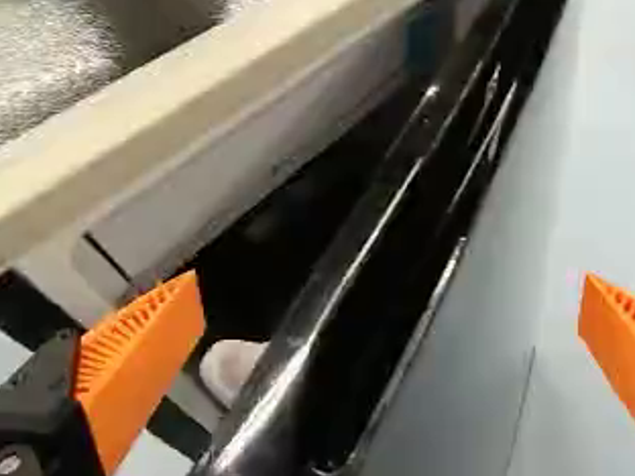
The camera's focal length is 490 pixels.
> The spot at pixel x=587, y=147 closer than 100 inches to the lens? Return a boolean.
true
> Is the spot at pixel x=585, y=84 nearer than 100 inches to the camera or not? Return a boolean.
true
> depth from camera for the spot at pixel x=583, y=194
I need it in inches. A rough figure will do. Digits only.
43
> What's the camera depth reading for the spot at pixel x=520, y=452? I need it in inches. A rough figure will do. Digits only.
32
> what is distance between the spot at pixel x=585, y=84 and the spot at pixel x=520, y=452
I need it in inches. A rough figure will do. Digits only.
42
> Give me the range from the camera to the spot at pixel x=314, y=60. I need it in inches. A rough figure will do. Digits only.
10
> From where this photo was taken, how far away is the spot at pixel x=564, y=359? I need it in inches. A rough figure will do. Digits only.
35
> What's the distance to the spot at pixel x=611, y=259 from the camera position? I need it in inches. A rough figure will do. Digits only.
38
